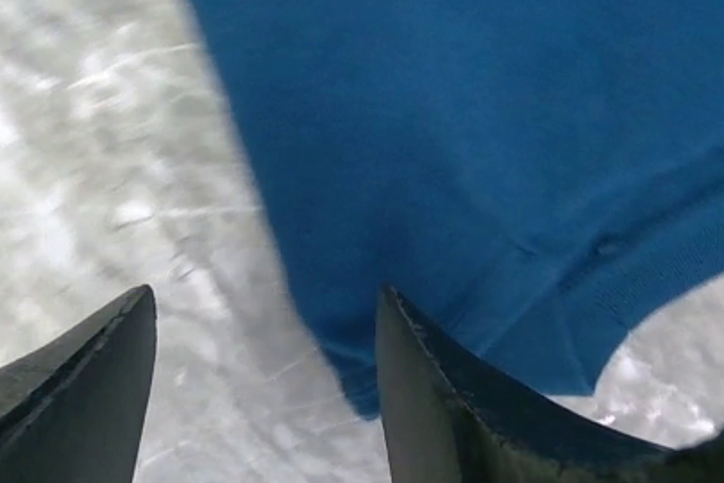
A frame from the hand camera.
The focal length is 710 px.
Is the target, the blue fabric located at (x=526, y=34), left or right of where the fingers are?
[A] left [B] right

B

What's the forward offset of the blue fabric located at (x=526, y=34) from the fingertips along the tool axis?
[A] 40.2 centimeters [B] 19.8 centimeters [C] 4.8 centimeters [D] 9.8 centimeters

C

